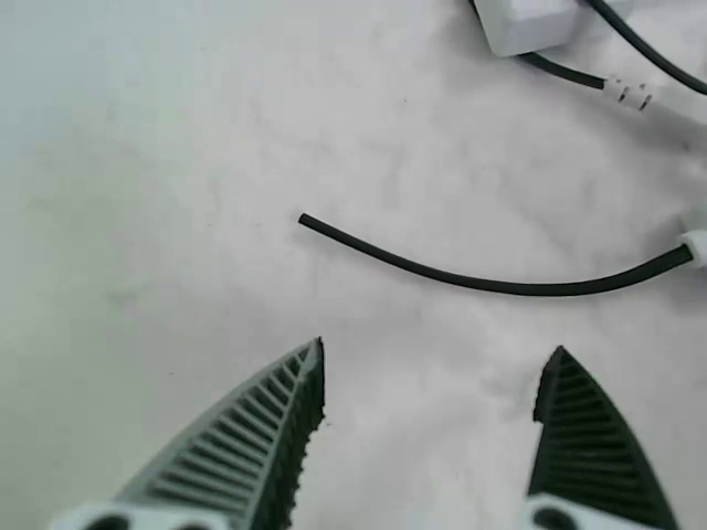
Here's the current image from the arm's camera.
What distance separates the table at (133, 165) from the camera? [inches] 7.5 in
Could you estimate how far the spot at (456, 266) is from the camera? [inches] 6.7 in
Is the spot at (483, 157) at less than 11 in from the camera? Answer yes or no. Yes
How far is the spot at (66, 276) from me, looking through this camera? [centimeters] 18.6 cm
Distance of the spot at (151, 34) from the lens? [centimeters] 19.7 cm
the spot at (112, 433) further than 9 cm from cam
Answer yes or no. Yes
